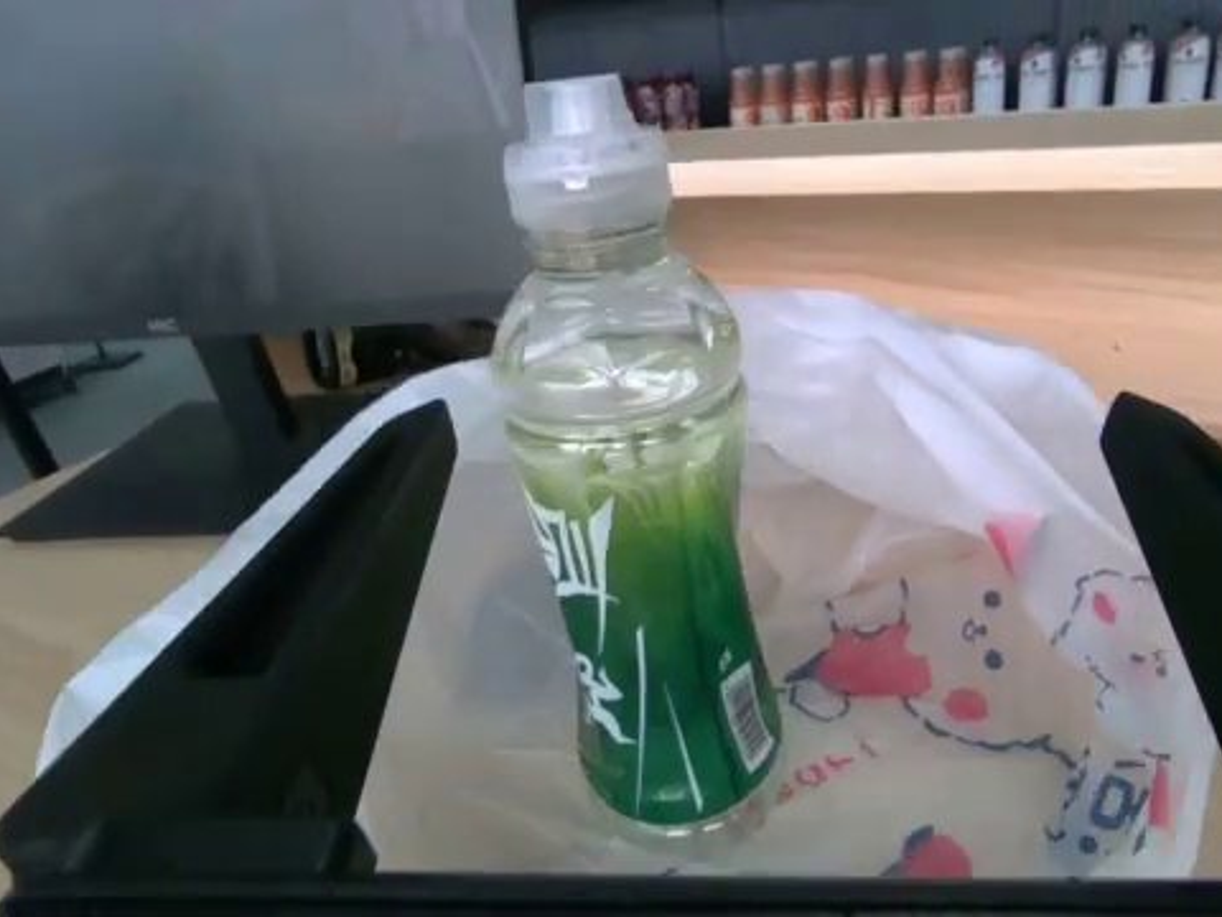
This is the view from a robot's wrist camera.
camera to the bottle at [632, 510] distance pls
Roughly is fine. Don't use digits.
Nine inches

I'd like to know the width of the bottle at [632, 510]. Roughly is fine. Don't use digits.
Two inches

